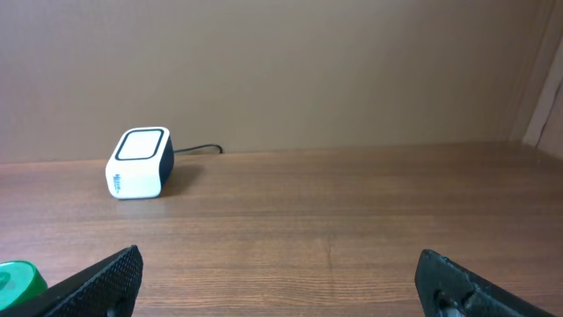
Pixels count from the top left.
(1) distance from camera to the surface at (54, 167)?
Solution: 610 millimetres
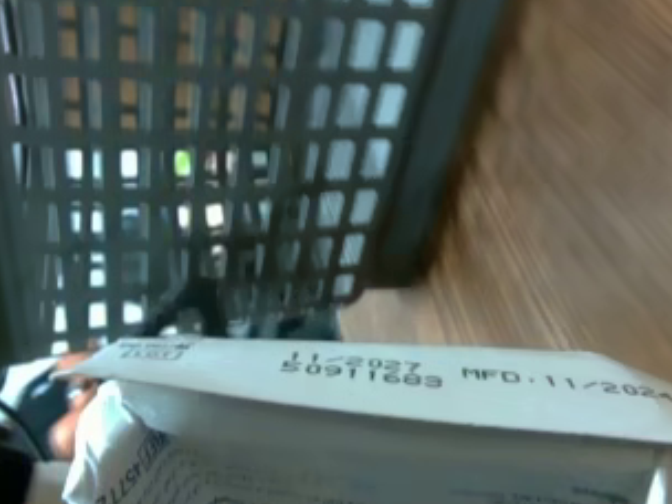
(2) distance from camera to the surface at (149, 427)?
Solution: 74 millimetres
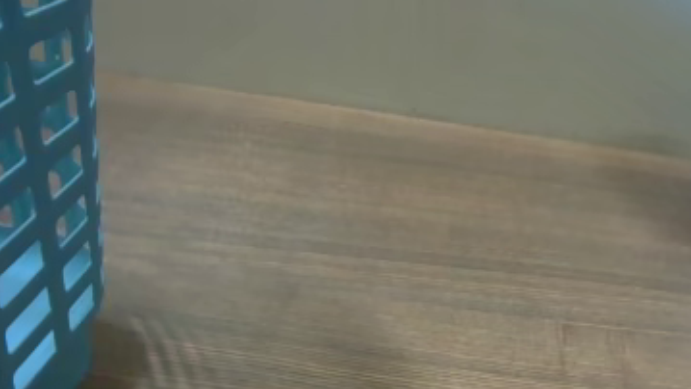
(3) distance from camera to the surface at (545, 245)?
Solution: 439 millimetres
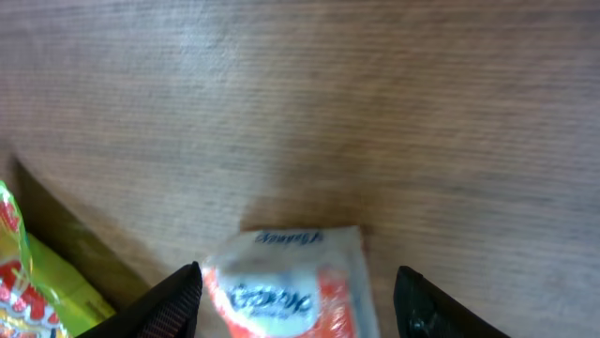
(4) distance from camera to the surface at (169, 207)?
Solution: 134 millimetres
